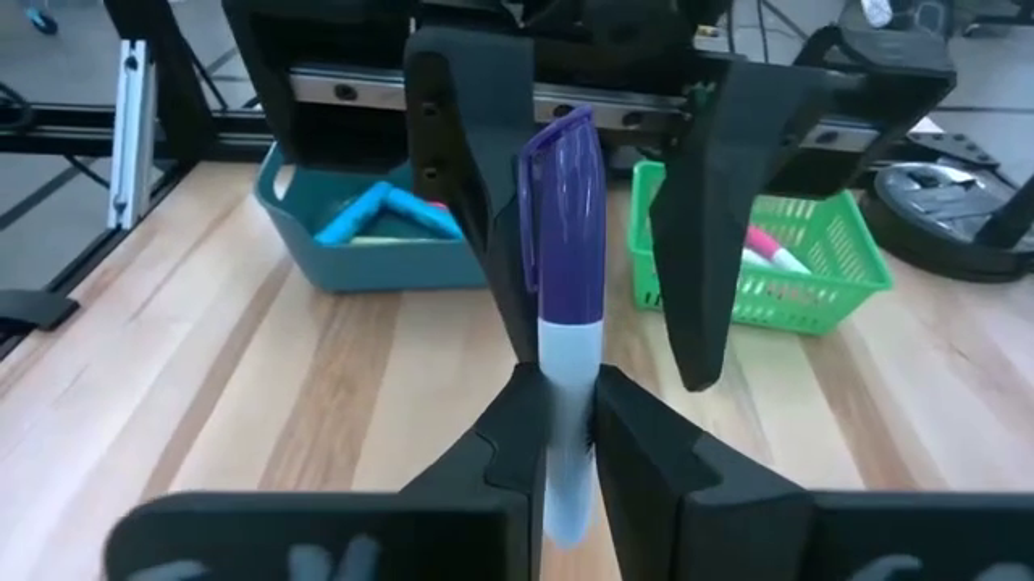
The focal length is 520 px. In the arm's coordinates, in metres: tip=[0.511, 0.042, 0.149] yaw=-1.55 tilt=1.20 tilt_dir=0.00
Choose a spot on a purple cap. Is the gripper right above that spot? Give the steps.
Purple cap: pixel (563, 210)
Spot straight below the gripper: (569, 381)
Offset right in the image ≈ -0.005 m
Offset up in the image ≈ 0.008 m
Image right, in the arm's axes = (cos(yaw), sin(yaw)) = (cos(-1.55), sin(-1.55)) = (0.021, -1.000)
Image up, in the arm's axes = (-sin(yaw), cos(yaw)) = (1.000, 0.021)
Move = offset right · image right + offset up · image up = -0.005 · (0.021, -1.000) + 0.008 · (1.000, 0.021) = (0.008, 0.005) m
Goal = tip + move = (0.511, 0.042) + (0.008, 0.005) = (0.519, 0.047) m
Distance to move = √(0.008² + 0.005²) = 0.009 m
Lined up (within 0.02 m)? 0.009 < 0.02, so yes
